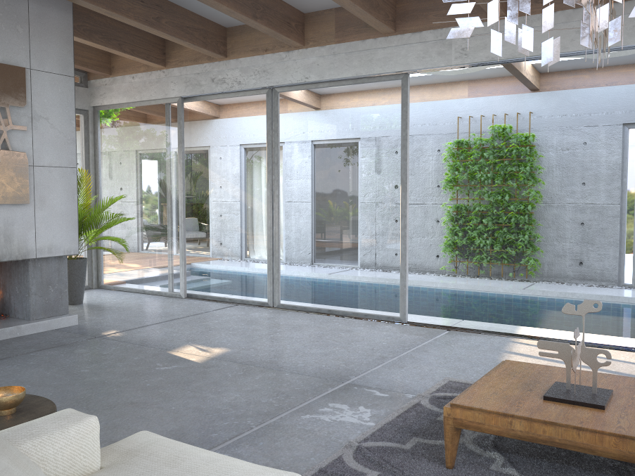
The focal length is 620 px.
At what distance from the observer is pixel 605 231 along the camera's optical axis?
9515mm

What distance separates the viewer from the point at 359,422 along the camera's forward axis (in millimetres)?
3883

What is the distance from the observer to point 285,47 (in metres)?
7.37

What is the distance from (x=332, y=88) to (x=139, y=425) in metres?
4.62

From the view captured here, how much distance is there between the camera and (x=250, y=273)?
26.5ft

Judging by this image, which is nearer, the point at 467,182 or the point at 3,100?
the point at 3,100

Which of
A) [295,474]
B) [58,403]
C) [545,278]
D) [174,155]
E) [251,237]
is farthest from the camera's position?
[545,278]

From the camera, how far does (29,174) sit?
20.9 ft

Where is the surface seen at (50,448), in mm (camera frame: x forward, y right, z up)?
(2407, -1018, -804)

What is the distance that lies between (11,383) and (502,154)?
311 inches

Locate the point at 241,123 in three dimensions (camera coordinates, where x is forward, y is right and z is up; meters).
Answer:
(8.01, -0.97, 1.47)

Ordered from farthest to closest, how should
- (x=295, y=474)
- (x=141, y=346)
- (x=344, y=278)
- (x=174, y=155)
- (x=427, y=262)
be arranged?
(x=427, y=262) > (x=174, y=155) > (x=344, y=278) > (x=141, y=346) > (x=295, y=474)

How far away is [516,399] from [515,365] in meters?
0.66

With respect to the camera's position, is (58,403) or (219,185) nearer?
(58,403)

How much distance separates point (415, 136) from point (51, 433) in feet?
31.2

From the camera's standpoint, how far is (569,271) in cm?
983

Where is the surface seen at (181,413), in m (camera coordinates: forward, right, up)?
(4.07, -0.88, -1.14)

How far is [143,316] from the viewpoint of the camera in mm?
7334

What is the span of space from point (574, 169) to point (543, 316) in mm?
3250

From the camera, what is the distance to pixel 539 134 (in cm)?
997

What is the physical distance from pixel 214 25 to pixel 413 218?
5202mm

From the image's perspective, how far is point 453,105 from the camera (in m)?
10.7

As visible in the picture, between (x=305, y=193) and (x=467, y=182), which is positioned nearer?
(x=305, y=193)
